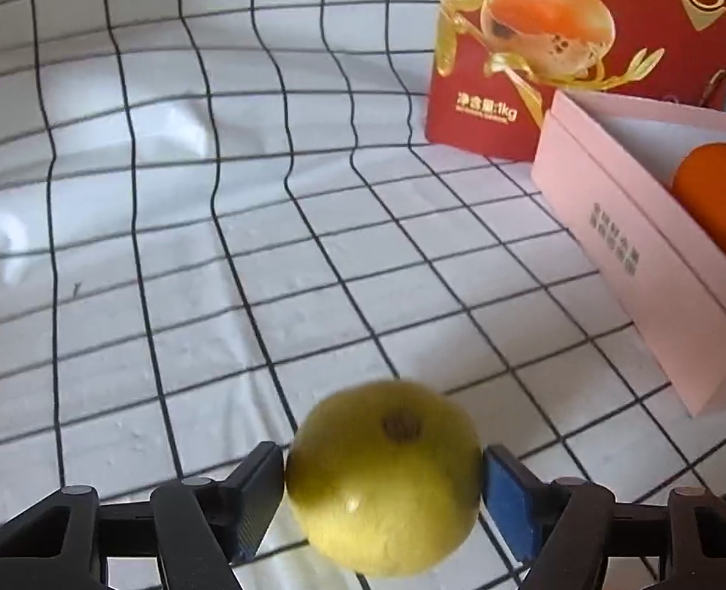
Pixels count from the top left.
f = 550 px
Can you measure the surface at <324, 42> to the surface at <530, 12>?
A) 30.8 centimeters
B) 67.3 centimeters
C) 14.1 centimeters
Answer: C) 14.1 centimeters
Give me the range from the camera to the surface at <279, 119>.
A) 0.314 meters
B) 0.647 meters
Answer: A) 0.314 meters
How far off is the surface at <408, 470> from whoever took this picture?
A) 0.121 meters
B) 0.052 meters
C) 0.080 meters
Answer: A) 0.121 meters
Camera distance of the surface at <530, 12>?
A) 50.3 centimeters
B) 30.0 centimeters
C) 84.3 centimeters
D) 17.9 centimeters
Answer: B) 30.0 centimeters
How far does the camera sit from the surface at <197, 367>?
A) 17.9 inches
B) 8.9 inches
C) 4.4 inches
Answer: B) 8.9 inches
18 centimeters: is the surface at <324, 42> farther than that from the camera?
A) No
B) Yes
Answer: B) Yes
